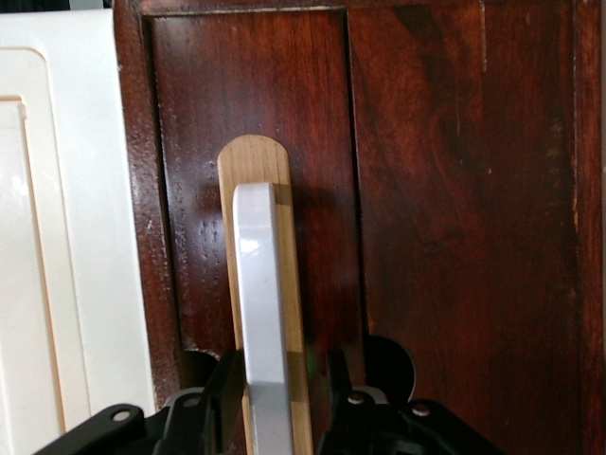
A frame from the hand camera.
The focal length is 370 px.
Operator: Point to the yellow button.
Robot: not found
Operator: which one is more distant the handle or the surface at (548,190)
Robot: the surface at (548,190)
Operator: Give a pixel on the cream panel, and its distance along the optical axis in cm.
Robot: (57,237), 15 cm
